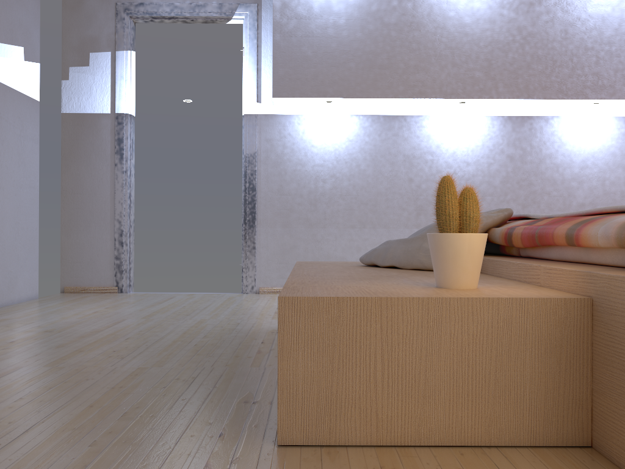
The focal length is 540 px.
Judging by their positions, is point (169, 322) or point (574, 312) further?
point (169, 322)

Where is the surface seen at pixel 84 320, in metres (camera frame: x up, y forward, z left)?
(-0.43, 2.69, 1.13)

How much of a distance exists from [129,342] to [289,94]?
2.17 metres

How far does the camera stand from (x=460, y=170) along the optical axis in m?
3.95

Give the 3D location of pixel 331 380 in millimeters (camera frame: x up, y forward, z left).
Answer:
(-297, 1104, -39)

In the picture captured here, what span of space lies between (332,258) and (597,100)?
2142mm

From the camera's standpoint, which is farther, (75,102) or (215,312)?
(75,102)

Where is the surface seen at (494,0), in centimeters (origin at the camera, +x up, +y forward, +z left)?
(161, 373, -125)

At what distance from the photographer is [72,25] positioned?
3942mm

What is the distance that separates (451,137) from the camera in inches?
156

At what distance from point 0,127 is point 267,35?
188 centimetres

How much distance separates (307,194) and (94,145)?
1.59 meters

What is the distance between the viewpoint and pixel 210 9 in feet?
12.9

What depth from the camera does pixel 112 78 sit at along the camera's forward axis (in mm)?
3941

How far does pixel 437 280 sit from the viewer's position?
1305 millimetres

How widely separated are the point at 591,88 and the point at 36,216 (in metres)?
3.85

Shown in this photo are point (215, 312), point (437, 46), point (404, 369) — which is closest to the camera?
point (404, 369)

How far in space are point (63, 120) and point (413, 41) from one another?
2.57 m

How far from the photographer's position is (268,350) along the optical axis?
6.61 ft

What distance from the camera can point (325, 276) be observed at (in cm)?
163

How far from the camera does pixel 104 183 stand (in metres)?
3.94

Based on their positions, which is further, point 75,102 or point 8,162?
point 75,102

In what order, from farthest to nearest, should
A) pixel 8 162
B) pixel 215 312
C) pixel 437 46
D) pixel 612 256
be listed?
pixel 437 46 > pixel 8 162 > pixel 215 312 > pixel 612 256
